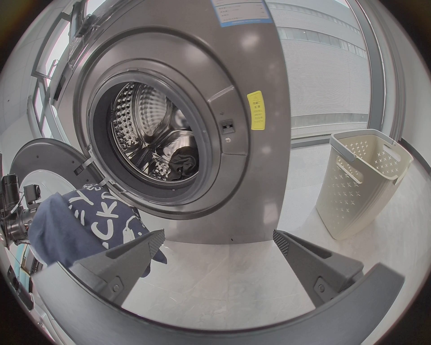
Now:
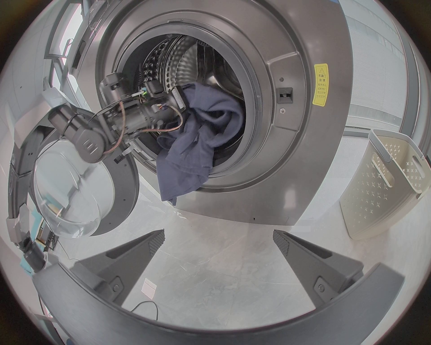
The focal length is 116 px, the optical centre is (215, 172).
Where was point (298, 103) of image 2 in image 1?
[240, 131]
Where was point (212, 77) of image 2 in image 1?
[179, 110]
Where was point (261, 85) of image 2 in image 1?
[205, 121]
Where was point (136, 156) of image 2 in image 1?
[111, 188]
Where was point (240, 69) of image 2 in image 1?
[187, 110]
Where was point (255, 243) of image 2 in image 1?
[238, 263]
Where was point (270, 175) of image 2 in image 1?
[232, 197]
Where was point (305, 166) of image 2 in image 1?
[262, 184]
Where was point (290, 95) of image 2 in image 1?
[232, 125]
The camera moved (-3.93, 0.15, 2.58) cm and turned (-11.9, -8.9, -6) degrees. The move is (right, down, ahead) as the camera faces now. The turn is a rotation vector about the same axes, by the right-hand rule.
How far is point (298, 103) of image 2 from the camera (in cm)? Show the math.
Match in image 1: (240, 131)
Lens distortion: too large to triangulate
Depth ≈ 11.9 cm
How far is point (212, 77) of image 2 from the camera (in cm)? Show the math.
Match in image 1: (179, 110)
Lens distortion: too large to triangulate
Depth ≈ 33.8 cm
